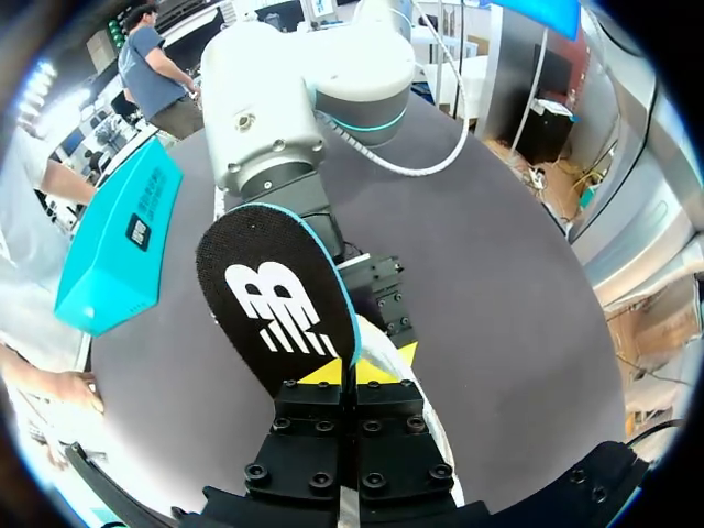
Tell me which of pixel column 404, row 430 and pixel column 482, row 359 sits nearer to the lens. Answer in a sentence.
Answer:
Between pixel column 404, row 430 and pixel column 482, row 359, the lens is nearest to pixel column 404, row 430.
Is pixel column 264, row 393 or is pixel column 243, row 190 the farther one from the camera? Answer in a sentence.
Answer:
Between pixel column 264, row 393 and pixel column 243, row 190, the object deeper in the scene is pixel column 264, row 393.
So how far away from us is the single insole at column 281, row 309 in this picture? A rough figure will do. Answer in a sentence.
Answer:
Along the camera's viewing axis, the single insole at column 281, row 309 is 11 centimeters out.
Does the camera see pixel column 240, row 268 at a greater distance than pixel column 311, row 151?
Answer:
no
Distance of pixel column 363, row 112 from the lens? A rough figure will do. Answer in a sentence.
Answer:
The z-distance from the camera to pixel column 363, row 112 is 19 centimeters.
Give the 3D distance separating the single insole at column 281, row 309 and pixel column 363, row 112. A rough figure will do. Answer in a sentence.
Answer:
In the real scene, the single insole at column 281, row 309 and pixel column 363, row 112 are separated by 20 centimeters, point to point.
